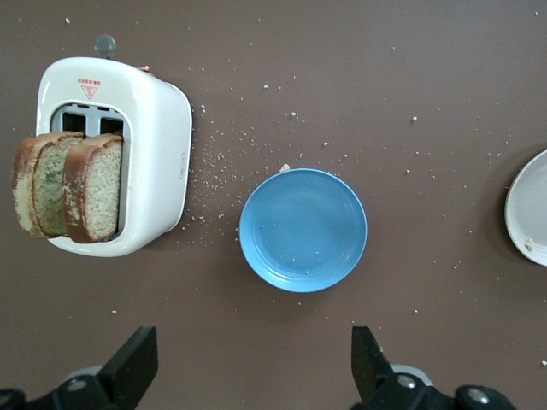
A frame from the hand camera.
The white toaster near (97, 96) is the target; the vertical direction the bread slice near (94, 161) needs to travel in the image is up.
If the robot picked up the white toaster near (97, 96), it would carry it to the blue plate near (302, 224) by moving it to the right in the frame.
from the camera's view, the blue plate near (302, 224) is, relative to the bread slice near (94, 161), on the right.
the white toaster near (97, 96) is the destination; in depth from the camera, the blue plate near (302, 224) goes closer
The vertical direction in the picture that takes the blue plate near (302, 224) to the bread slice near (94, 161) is up.
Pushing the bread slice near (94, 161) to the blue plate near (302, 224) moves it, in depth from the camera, farther
